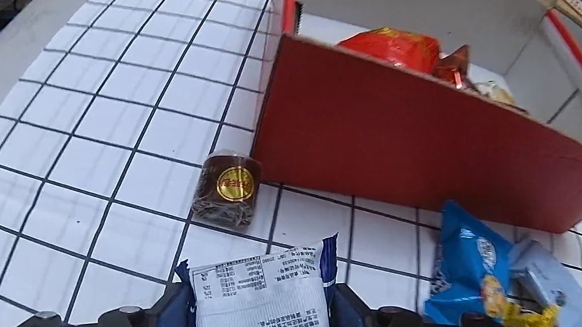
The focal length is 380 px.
From where the picture was taken, the red cardboard box at (347, 123) is about 177 mm away.
The true width of the dark brown snack at (226, 194) is 32 mm.
Going straight from the red cardboard box at (347, 123) to the dark brown snack at (226, 194) covers 71 mm.
The range from the camera to the dark brown snack at (226, 194) is 196 mm.
